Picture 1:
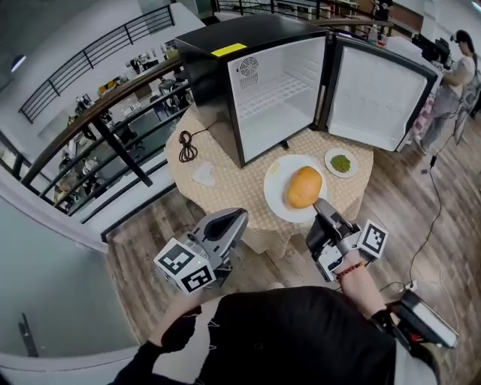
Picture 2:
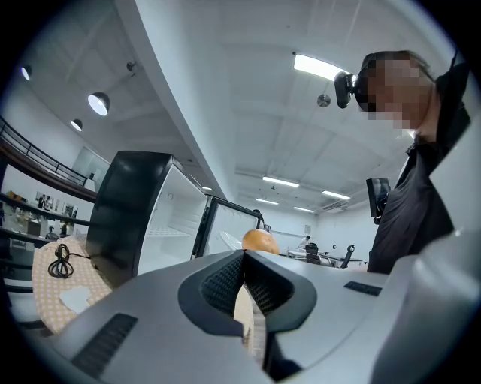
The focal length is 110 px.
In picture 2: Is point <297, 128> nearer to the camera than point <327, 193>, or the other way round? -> point <297, 128>
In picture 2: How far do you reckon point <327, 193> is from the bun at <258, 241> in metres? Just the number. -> 4.37
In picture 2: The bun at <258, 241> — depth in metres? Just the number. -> 0.21
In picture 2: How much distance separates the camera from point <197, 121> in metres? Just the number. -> 1.48
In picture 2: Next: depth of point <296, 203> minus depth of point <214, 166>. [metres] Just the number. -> 3.03
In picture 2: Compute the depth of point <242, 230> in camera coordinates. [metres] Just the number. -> 0.76
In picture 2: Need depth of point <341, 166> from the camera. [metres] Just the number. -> 2.98
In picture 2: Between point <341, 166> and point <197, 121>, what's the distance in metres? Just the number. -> 4.24
